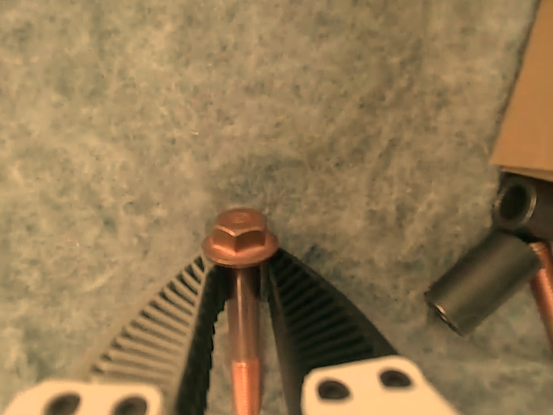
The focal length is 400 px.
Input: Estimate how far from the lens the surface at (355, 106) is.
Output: 115mm
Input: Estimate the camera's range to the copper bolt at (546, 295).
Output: 127mm
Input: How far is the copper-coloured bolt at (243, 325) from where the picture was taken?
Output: 116mm
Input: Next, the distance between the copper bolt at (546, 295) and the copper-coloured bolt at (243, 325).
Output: 97mm
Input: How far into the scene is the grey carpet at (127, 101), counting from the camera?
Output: 113mm
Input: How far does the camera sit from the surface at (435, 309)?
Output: 123mm
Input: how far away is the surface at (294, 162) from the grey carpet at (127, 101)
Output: 51mm
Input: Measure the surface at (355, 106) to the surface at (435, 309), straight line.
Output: 67mm
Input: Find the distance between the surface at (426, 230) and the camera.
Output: 123mm
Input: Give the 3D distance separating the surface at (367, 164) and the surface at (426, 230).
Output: 28mm
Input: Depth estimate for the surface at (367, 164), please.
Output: 119mm
